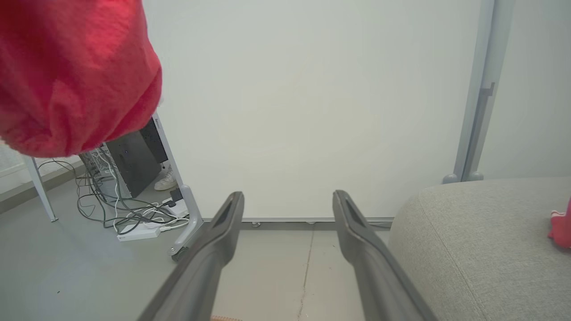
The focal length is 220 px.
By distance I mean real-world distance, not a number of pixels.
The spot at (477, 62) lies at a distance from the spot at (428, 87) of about 5 inches.
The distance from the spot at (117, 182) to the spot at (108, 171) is 3 inches.
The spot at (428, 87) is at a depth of 22 inches.
